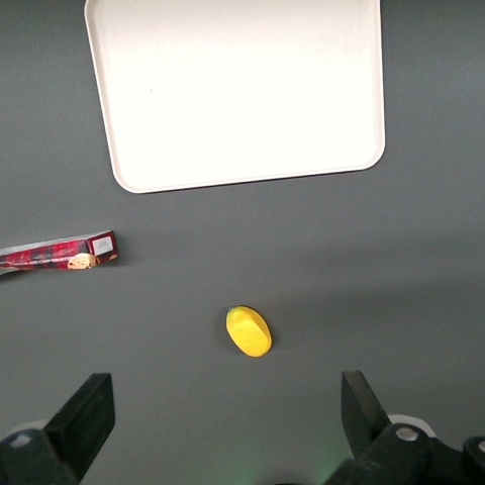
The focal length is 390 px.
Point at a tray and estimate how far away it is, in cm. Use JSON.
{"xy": [239, 90], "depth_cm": 52.7}
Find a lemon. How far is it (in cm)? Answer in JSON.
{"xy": [248, 330], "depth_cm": 56.2}
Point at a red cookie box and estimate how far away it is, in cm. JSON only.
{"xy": [23, 260], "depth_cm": 51.1}
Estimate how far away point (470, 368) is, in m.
0.610
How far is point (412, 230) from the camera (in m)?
0.564
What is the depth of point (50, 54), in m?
0.525
